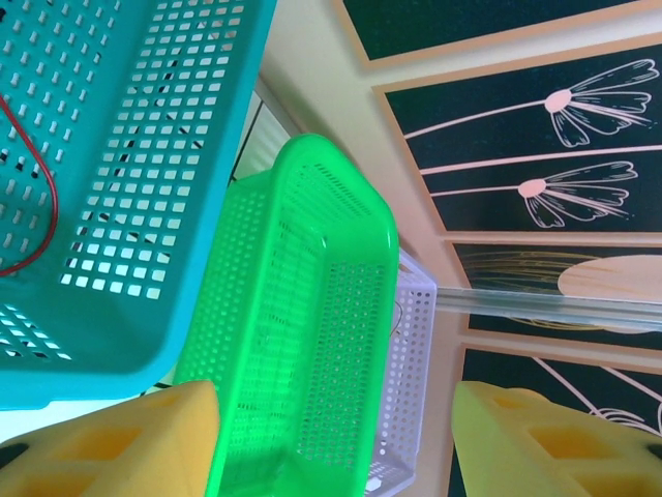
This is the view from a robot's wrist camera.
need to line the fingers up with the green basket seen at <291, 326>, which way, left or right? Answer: left
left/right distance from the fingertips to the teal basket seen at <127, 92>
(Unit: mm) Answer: left 143 mm
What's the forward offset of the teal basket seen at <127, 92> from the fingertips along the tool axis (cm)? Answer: 23.2 cm
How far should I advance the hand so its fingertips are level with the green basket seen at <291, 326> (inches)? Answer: 12.9 in
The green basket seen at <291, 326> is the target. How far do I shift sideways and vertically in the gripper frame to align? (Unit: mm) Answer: left 48 mm, then down 226 mm
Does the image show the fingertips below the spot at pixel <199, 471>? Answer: no
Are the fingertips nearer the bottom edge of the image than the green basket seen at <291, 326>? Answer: yes
